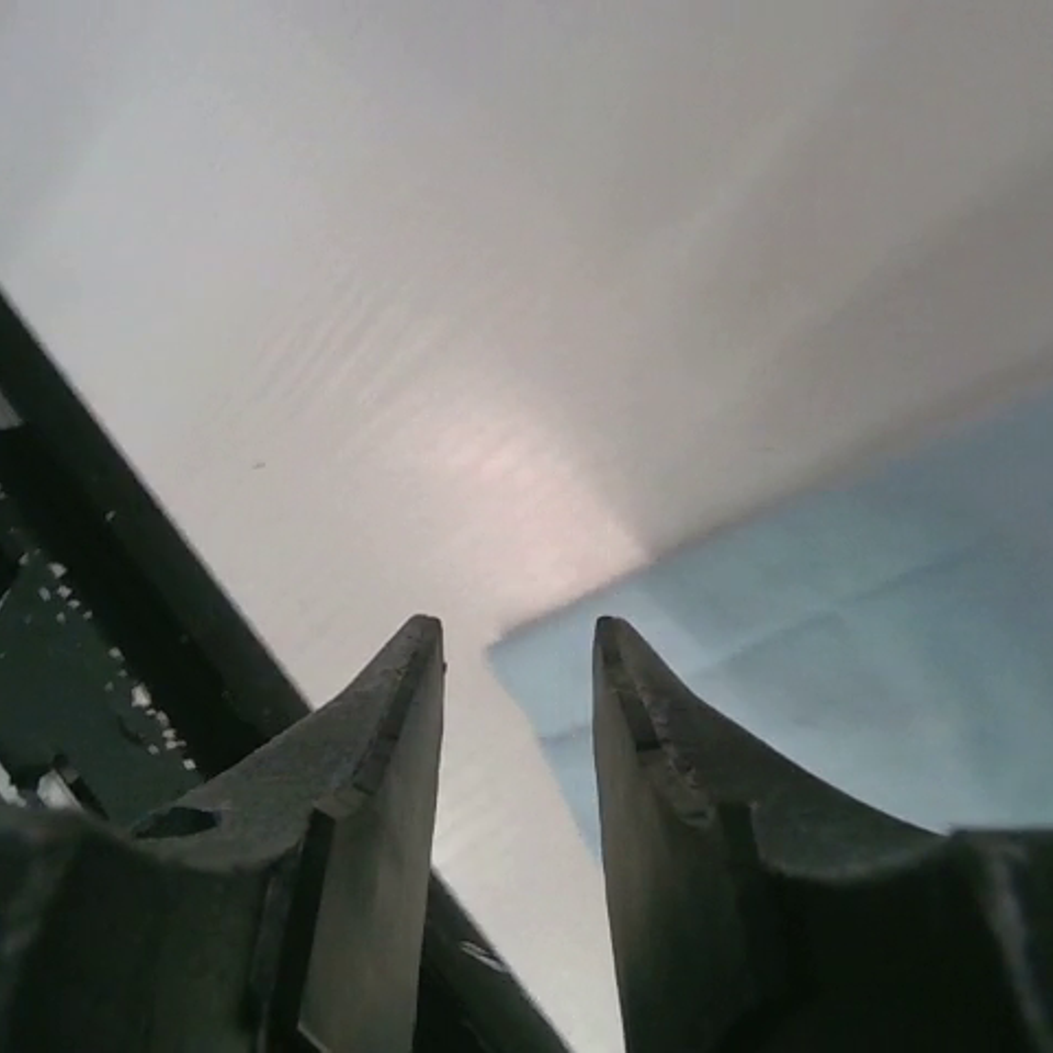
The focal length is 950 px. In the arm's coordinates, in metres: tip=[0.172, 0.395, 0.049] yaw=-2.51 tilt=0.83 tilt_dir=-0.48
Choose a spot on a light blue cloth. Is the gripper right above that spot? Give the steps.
Light blue cloth: at (1008, 630)
Spot straight below the gripper: (613, 579)
Offset right in the picture ≈ 0.071 m
Offset up in the picture ≈ -0.003 m
Picture right, in the arm's axes = (cos(yaw), sin(yaw)) = (cos(-2.51), sin(-2.51)) = (-0.807, -0.590)
Picture up, in the arm's axes = (-sin(yaw), cos(yaw)) = (0.590, -0.807)
Move = offset right * picture right + offset up * picture up = 0.071 * (-0.807, -0.590) + (-0.003) * (0.590, -0.807) = (-0.059, -0.039) m
Goal = tip + move = (0.172, 0.395) + (-0.059, -0.039) = (0.113, 0.356) m
Distance to move = sqrt((-0.059)^2 + (-0.039)^2) = 0.071 m
Lined up (within 0.02 m)? 0.071 >= 0.02, so no
